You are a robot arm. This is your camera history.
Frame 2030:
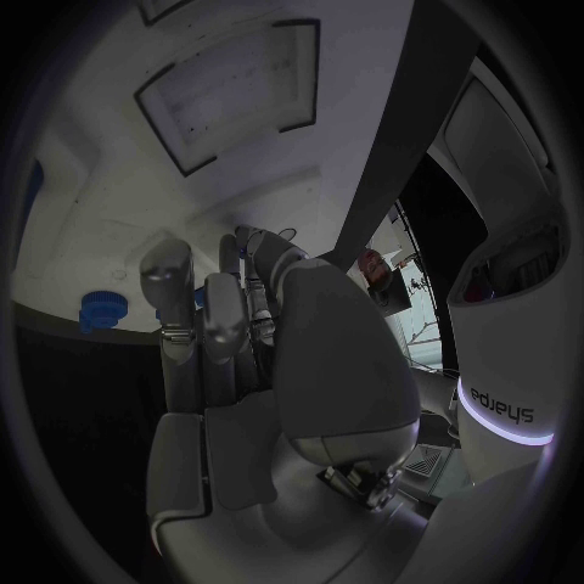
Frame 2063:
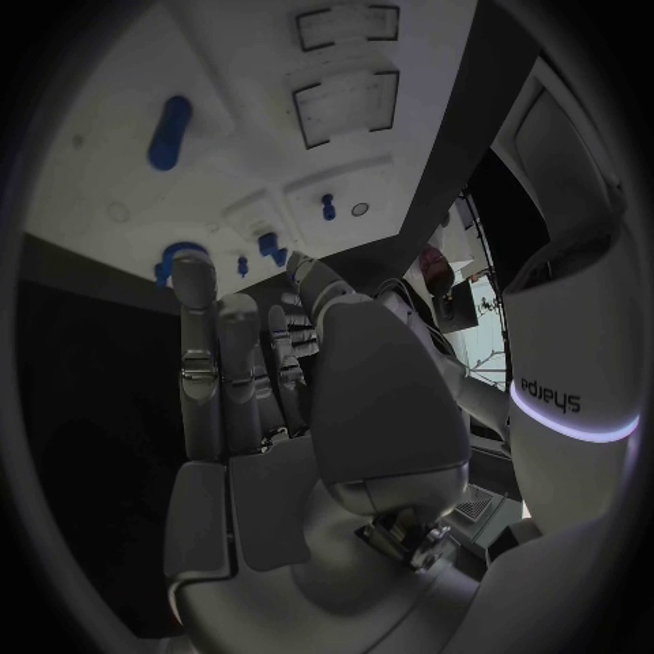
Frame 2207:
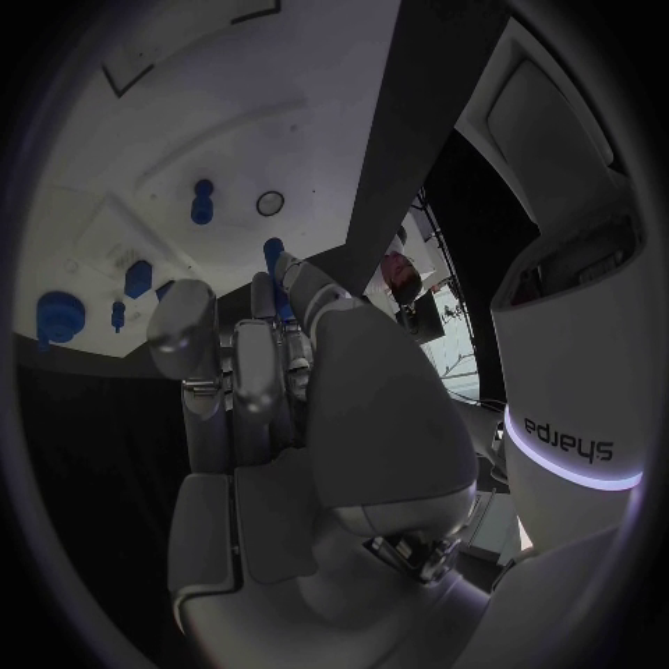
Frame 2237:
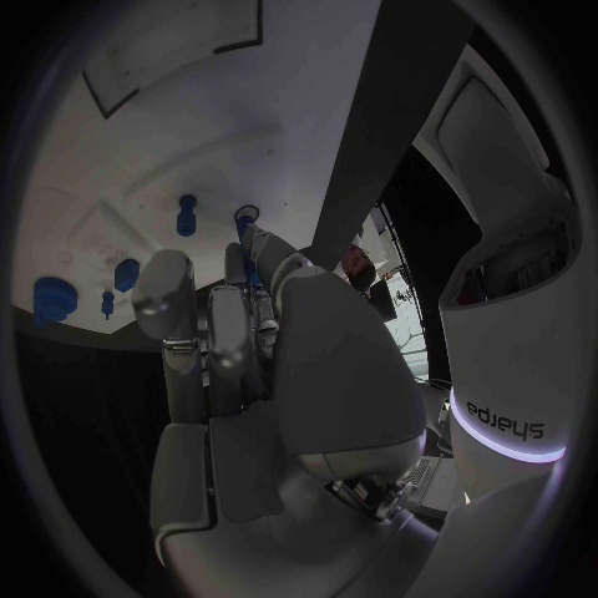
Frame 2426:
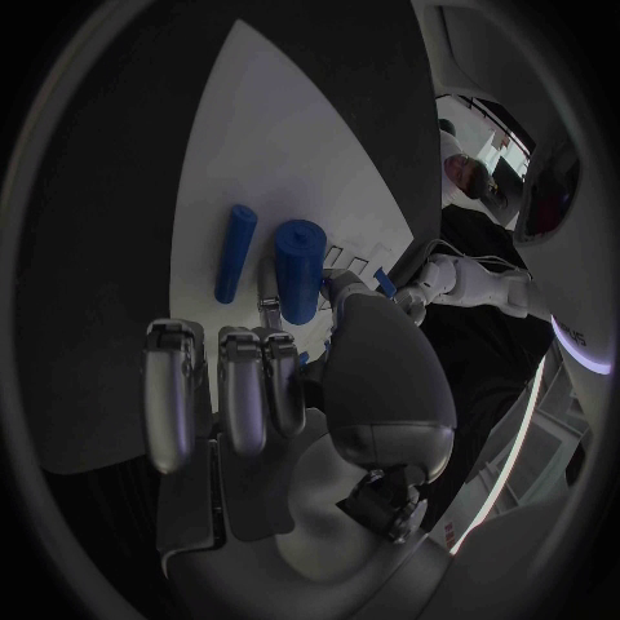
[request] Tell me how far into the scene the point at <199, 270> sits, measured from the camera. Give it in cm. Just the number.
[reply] 9.5
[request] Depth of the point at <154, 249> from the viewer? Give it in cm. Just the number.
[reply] 7.1
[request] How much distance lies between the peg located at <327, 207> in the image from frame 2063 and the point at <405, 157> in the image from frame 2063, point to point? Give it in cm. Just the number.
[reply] 9.4
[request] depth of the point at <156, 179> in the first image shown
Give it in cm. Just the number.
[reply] 6.8
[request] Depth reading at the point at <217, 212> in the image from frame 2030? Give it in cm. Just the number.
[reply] 11.0
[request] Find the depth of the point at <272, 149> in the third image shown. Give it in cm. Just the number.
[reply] 9.2
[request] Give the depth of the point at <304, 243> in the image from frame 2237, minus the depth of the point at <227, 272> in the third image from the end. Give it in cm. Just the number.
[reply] 5.6
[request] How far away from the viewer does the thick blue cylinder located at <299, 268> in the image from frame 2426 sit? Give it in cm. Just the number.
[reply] 10.3
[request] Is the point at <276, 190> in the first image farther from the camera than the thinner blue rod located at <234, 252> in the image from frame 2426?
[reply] yes
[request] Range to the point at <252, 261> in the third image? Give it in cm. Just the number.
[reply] 18.7
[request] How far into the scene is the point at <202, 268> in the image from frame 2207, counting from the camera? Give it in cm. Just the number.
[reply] 15.5
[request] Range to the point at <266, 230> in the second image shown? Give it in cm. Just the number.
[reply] 20.5
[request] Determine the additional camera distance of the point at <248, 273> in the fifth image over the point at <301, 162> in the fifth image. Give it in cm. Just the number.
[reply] 3.4
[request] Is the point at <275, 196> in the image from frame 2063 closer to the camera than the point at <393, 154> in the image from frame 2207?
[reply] no
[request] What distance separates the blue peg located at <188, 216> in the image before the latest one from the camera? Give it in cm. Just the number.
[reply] 9.1
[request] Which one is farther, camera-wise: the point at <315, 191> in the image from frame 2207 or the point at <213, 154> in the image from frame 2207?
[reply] point at <315, 191> in the image from frame 2207
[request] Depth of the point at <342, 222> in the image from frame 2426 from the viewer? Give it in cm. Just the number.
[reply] 14.9
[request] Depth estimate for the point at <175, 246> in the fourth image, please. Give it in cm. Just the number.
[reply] 12.8
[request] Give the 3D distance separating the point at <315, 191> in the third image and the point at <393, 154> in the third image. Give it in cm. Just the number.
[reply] 7.8
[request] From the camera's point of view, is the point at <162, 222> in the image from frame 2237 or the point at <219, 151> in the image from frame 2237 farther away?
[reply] point at <162, 222> in the image from frame 2237
